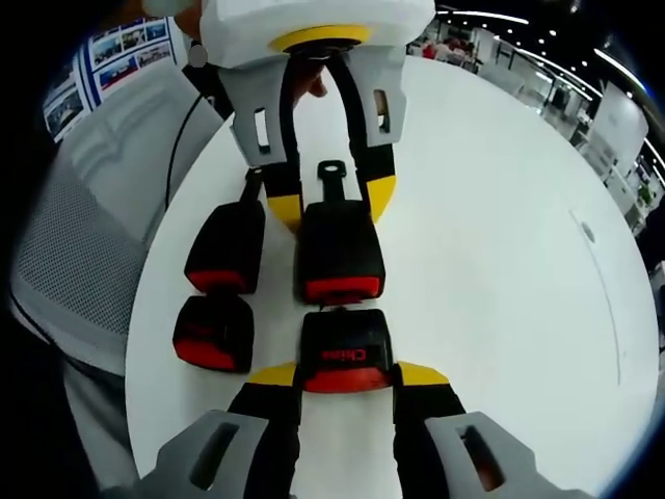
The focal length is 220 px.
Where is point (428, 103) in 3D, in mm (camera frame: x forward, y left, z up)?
(356, -191, 328)

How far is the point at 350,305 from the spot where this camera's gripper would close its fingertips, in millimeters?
37

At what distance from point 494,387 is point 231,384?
0.618ft

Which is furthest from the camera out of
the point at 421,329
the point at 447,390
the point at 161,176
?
the point at 161,176

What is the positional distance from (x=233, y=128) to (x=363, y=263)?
0.111 meters

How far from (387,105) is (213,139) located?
32.0cm

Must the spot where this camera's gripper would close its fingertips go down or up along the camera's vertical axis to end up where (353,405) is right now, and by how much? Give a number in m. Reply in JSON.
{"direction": "down", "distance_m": 0.031}

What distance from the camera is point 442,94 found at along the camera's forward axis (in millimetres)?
412

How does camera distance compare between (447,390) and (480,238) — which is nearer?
(447,390)

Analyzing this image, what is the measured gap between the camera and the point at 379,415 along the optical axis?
111mm

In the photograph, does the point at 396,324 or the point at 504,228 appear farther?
the point at 504,228

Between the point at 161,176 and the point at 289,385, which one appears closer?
the point at 289,385

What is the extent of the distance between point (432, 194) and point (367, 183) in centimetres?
9.8

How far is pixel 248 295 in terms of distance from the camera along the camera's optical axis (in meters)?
0.154

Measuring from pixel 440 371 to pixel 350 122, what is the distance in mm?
172

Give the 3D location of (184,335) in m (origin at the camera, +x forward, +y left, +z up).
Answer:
(0.109, 0.098, -0.049)

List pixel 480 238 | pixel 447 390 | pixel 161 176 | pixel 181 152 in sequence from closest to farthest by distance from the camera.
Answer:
pixel 447 390 < pixel 480 238 < pixel 161 176 < pixel 181 152

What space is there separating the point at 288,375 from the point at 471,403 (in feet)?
0.415

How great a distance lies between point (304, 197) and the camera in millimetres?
203

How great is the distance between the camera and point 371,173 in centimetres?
14.0

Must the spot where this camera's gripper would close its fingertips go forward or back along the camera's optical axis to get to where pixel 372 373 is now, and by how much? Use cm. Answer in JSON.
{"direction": "back", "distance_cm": 2.4}

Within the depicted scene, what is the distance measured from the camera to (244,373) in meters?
0.125

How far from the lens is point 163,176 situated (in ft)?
0.789

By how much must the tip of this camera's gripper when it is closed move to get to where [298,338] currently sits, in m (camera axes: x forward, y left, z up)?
(0.013, 0.031, 0.008)

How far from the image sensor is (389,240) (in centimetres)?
17.6

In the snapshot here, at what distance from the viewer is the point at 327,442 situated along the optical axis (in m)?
0.102

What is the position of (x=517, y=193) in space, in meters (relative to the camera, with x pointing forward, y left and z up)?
(0.213, -0.240, 0.085)
